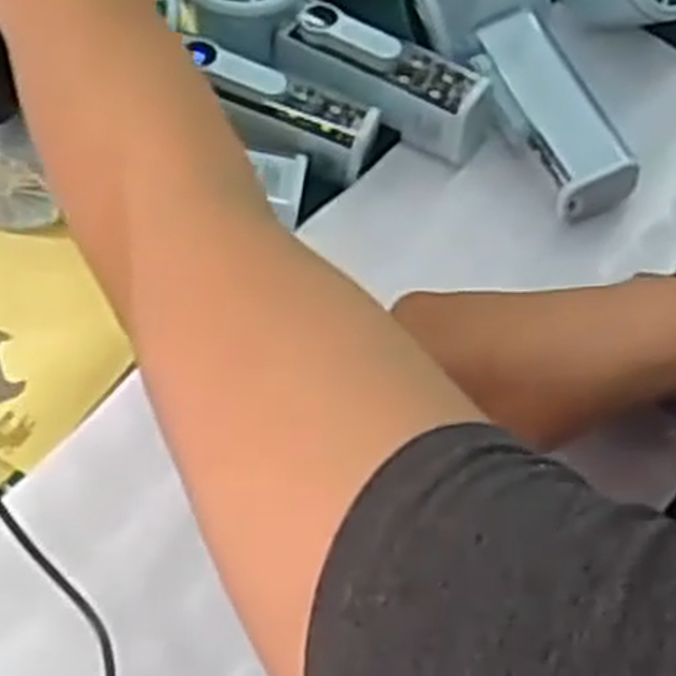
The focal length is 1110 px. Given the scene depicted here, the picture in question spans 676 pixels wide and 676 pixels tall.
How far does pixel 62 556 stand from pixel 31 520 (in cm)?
1.9

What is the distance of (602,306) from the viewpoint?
1.242ft

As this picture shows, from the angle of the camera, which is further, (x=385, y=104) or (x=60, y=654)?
(x=385, y=104)

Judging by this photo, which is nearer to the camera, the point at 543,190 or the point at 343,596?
the point at 343,596

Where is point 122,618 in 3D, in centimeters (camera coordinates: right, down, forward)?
(-7.9, 10.3, 41.2)

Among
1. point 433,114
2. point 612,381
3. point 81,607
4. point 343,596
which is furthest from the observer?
point 433,114

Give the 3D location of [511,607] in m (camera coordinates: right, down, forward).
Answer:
(0.030, 0.047, 0.192)

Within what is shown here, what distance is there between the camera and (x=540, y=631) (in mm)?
186

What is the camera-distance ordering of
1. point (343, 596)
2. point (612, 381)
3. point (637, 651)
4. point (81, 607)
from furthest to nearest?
1. point (81, 607)
2. point (612, 381)
3. point (343, 596)
4. point (637, 651)

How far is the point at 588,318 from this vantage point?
1.226 feet

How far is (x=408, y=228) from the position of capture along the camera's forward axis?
0.499 m

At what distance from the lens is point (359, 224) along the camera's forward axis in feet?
1.634

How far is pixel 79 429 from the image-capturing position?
436mm

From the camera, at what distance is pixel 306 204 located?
0.506 metres

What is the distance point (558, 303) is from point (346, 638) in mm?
203

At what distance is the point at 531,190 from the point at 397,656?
1.096 feet

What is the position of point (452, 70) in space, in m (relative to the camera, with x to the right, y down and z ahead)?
(0.052, -0.120, 0.499)

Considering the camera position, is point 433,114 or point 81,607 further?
point 433,114

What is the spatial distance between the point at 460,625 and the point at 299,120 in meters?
0.345

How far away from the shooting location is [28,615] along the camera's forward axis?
0.400 meters

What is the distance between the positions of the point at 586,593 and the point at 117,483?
271mm

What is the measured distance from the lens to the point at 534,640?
0.607ft

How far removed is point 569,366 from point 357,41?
0.214 metres
